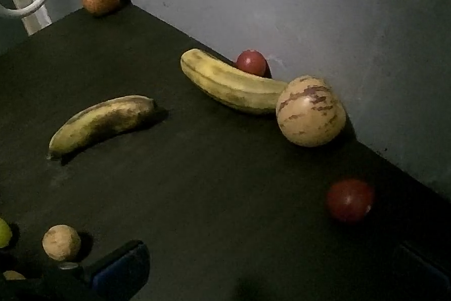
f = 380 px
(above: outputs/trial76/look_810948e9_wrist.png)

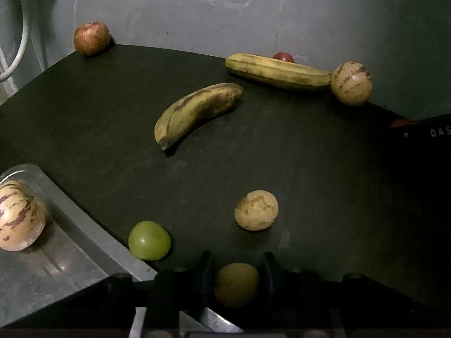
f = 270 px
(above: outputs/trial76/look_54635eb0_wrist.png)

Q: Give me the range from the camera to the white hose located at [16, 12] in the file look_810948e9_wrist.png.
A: 0.578 m
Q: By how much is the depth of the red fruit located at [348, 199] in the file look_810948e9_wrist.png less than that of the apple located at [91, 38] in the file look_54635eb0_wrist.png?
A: 0.093 m
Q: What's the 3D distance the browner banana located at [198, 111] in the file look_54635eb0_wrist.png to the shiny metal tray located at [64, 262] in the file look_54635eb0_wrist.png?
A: 0.172 m
